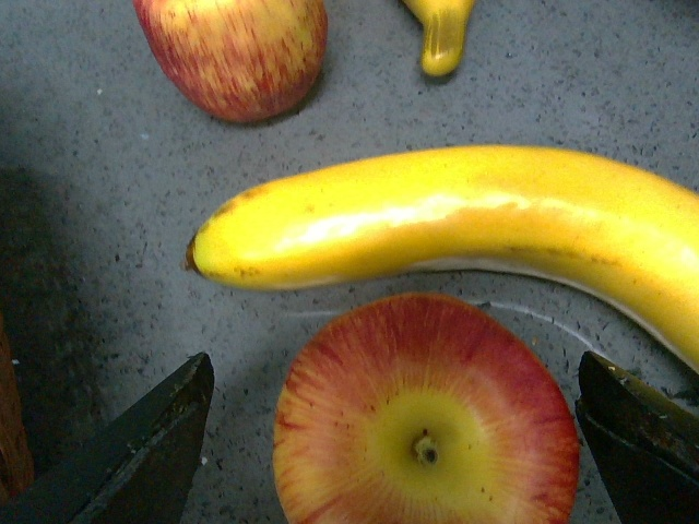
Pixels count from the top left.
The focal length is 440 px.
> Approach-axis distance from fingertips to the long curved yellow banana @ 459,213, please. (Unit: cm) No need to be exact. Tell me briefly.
4 cm.
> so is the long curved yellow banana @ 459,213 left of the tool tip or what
no
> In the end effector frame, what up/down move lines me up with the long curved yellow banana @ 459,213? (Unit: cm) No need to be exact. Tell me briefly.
2 cm up.
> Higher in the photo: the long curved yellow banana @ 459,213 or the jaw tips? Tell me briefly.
The long curved yellow banana @ 459,213 is higher in the photo.
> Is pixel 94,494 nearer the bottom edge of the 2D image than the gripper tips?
Yes.
